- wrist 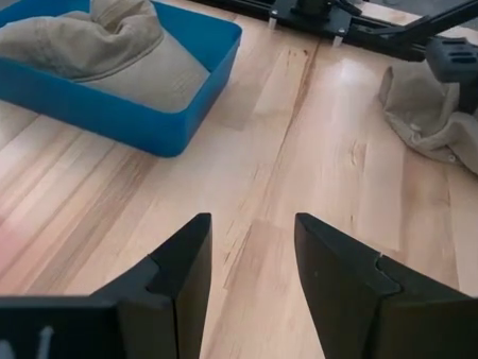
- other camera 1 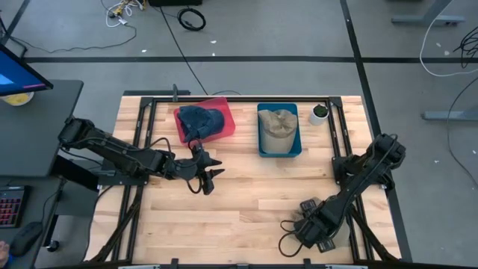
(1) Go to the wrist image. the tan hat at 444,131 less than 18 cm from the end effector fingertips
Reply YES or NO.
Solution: NO
